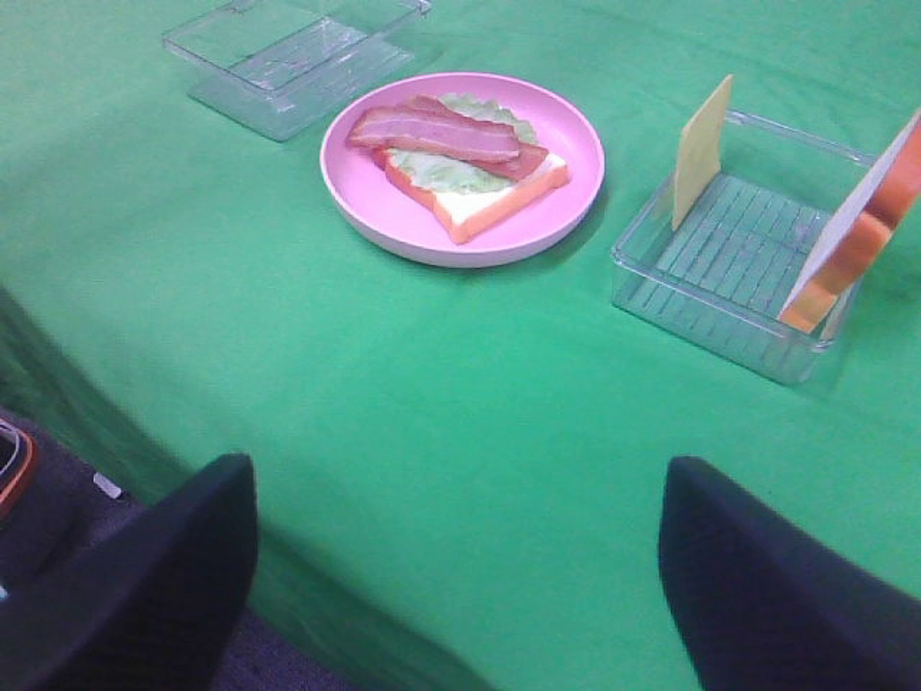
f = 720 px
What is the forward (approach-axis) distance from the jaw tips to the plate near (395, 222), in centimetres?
About 39.5 cm.
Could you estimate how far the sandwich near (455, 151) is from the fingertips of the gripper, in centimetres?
It's 42.3 cm.
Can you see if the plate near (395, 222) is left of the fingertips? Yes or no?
Yes.
